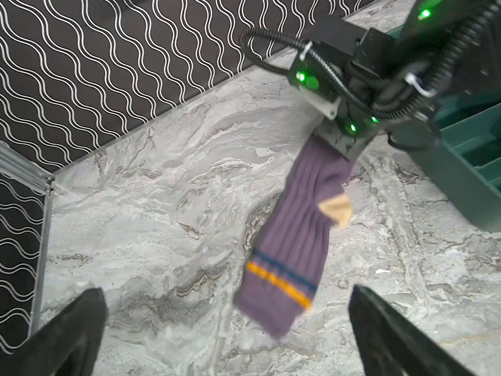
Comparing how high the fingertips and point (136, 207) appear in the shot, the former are lower.
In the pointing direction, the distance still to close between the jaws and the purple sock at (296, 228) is 0.211 m.
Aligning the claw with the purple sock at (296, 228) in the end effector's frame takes 0.096 m to the right and 0.149 m down.
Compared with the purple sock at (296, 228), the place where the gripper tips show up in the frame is lower.
